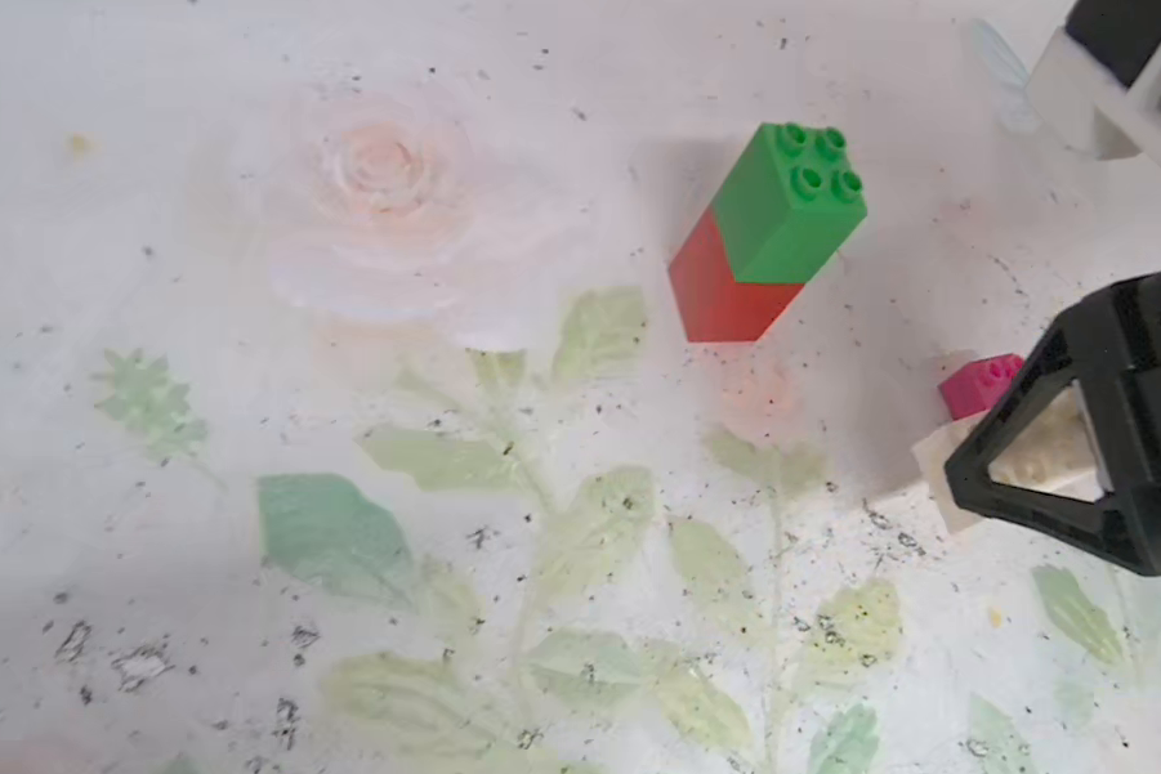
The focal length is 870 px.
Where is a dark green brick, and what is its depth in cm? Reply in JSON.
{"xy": [786, 204], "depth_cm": 27.4}
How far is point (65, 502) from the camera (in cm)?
22.3
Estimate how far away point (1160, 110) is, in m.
0.228
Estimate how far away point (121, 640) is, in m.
0.217
